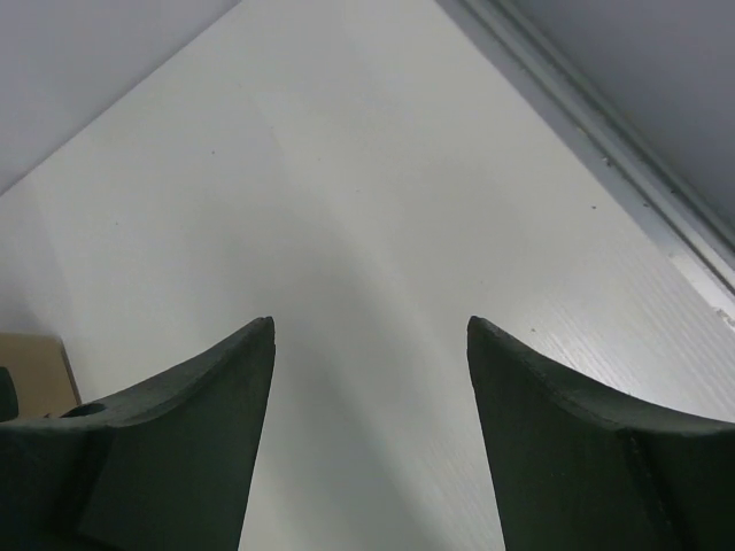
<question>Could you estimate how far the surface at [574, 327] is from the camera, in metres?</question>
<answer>0.385 metres</answer>
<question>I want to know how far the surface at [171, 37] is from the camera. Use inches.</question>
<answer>20.2 inches</answer>
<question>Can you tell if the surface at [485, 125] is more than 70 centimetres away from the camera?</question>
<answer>no</answer>
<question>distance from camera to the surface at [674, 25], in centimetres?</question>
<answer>33.1 centimetres</answer>
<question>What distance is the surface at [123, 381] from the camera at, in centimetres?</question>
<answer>47.0 centimetres</answer>
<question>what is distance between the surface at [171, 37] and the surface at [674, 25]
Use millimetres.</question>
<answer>500 millimetres</answer>
